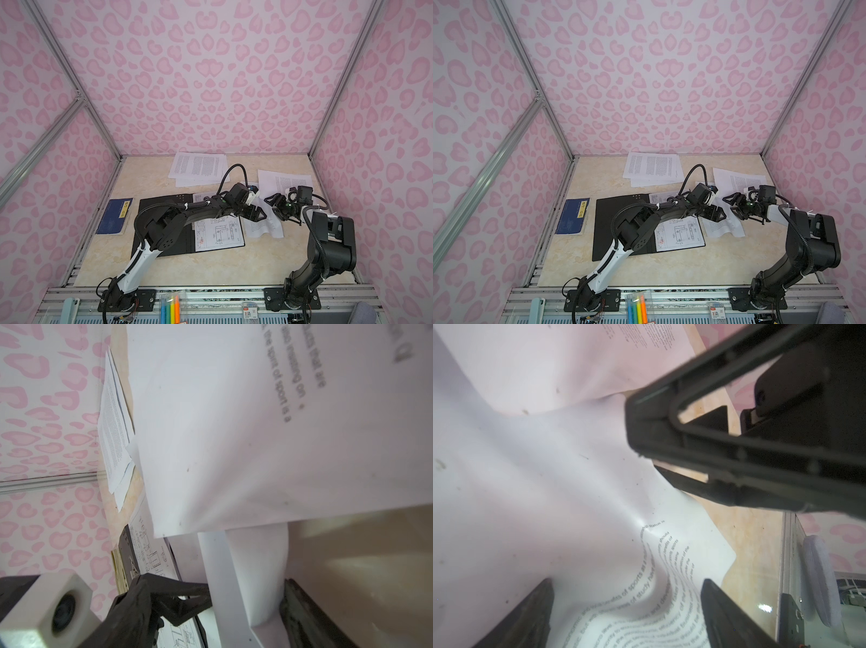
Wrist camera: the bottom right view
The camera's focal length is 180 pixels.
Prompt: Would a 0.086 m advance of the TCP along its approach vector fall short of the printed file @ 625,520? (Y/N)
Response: N

